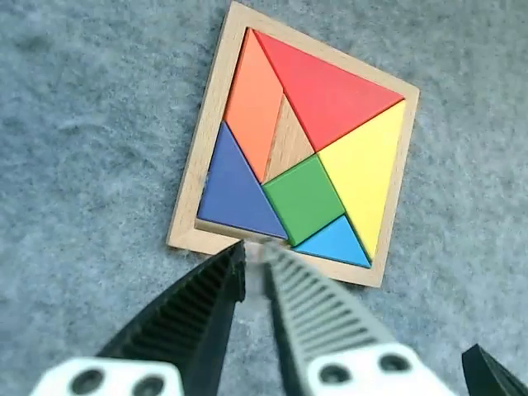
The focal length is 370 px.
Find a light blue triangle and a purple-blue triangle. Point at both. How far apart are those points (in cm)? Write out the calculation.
Light blue triangle: pixel (334, 242), depth ≈ 19.6 cm
Purple-blue triangle: pixel (235, 202), depth ≈ 17.8 cm
Offset in the image plane ≈ 5.5 cm
Depth offset = 19.6 − 17.8 = 1.8 cm
Total distance = √(offset in the image plane² + depth offset²) = √(5.5² + 1.8²) = 5.8 cm
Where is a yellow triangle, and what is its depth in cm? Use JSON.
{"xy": [358, 161], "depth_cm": 20.3}
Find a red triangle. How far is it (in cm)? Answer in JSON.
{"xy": [332, 101], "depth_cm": 19.8}
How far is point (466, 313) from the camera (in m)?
0.24
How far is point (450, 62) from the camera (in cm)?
24.3
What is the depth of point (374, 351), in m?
0.08
